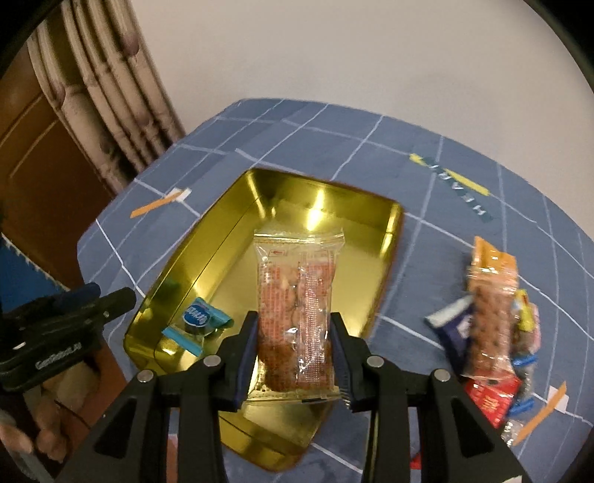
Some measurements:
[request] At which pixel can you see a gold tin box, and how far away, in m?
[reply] (x=208, y=256), 0.235 m
